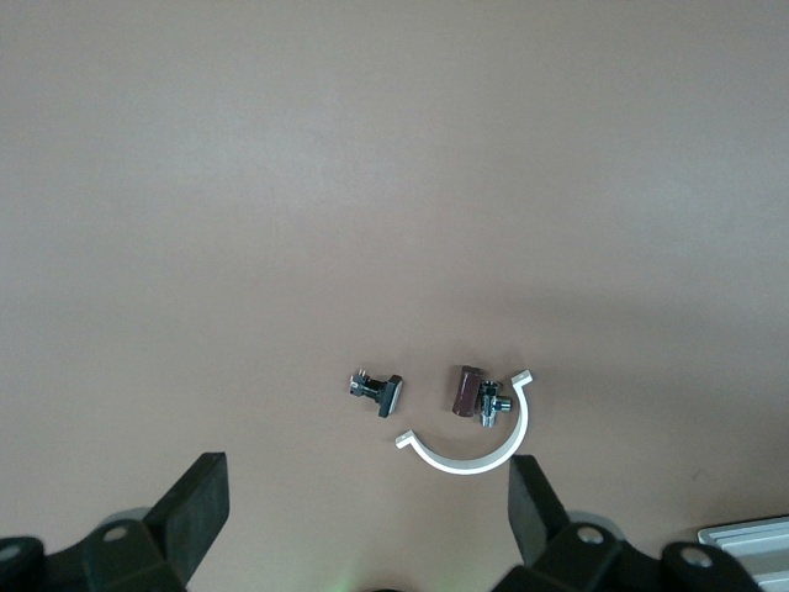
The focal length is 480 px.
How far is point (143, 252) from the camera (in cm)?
63.3
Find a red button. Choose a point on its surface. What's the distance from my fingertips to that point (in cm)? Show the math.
Where the fingertips would meet: at (368, 482), depth ≈ 16.4 cm
Red button: at (464, 389), depth ≈ 61.6 cm
Forward = object depth − fingertip depth = 61.6 − 16.4 = 45.2 cm
Right of the fingertips ≈ 9.5 cm
Down from the fingertips ≈ 5.1 cm
Total distance = √(forward² + right² + down²) = √(45.2² + 9.5² + 5.1²) = 46.5 cm
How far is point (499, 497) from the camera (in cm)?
65.9
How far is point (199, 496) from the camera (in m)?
0.13
